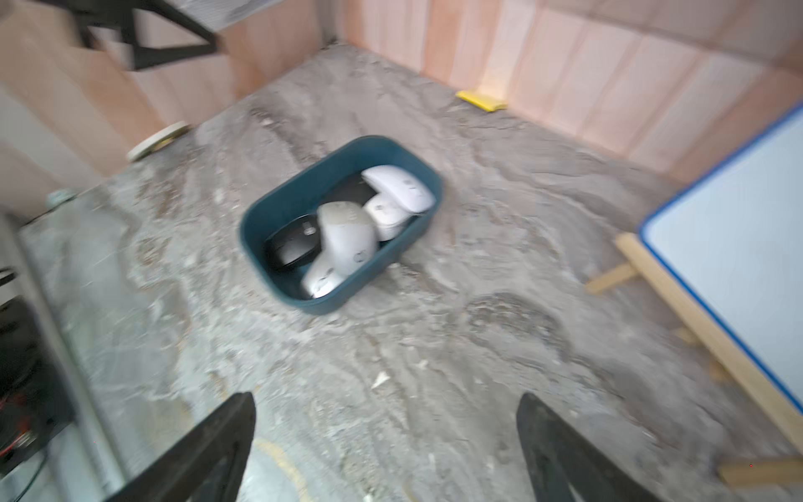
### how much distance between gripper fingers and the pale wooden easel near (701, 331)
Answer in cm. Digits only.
31.2

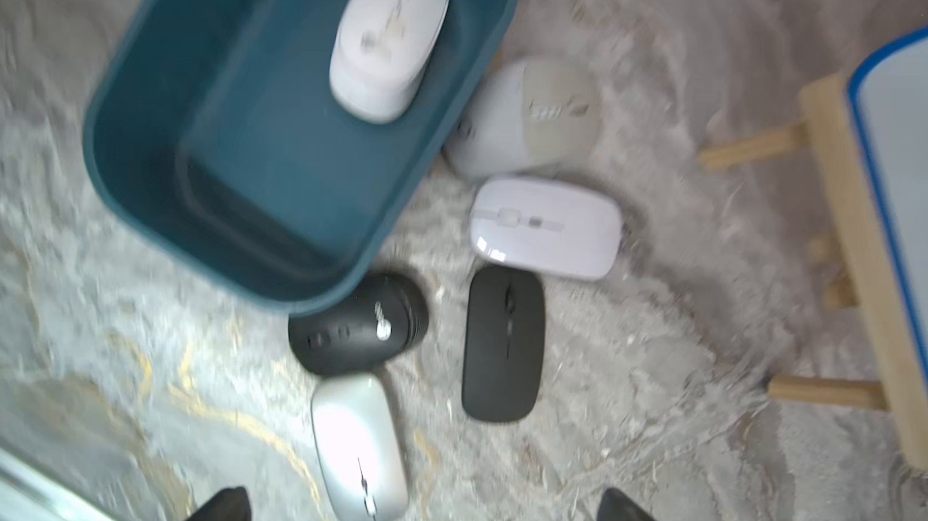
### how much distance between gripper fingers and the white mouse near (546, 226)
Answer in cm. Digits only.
20.8

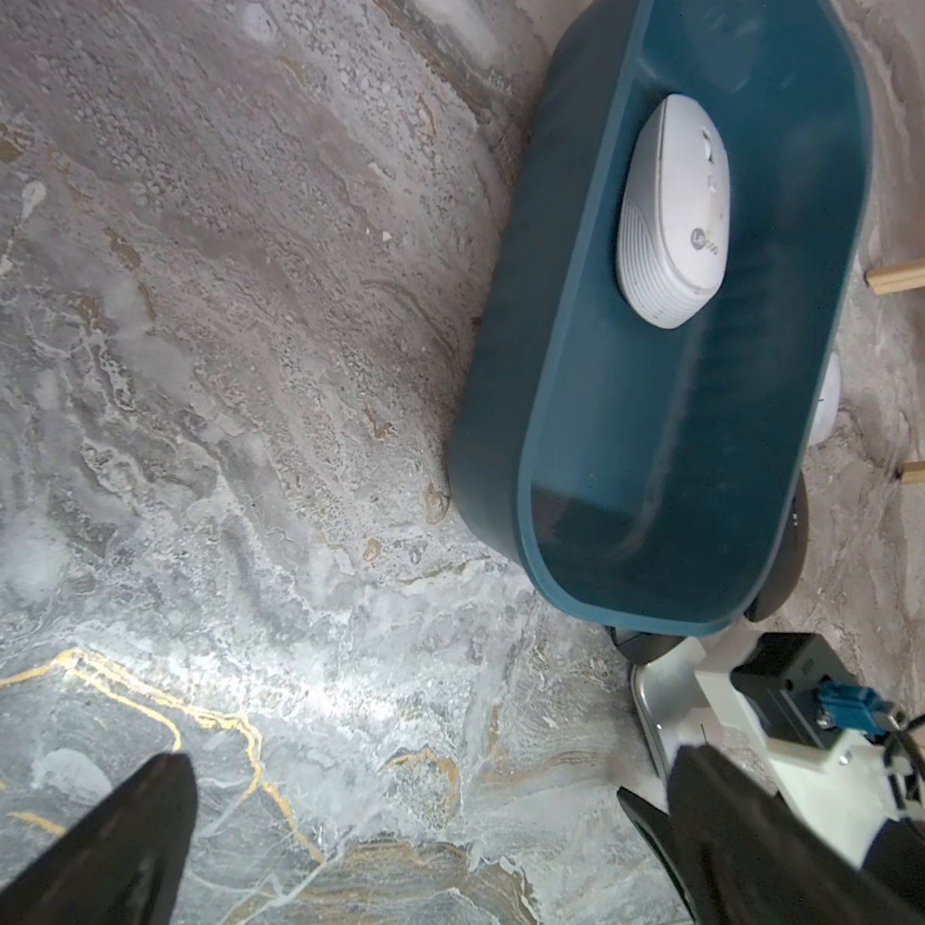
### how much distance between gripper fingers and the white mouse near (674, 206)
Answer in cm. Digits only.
22.5

